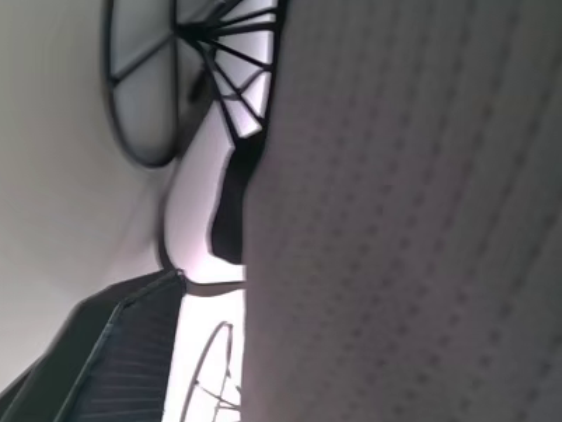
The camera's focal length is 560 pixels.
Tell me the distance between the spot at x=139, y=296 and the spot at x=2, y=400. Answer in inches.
The direct distance between the spot at x=139, y=296 and the spot at x=2, y=400 works out to 1 inch.
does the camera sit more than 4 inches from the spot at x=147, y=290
no
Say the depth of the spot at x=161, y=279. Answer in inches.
Seen from the camera, the spot at x=161, y=279 lies at a depth of 3 inches.
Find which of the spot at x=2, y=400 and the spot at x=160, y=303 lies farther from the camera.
Of the spot at x=2, y=400 and the spot at x=160, y=303, the one farther from the camera is the spot at x=160, y=303.
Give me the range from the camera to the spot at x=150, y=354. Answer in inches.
The spot at x=150, y=354 is at a depth of 3 inches.
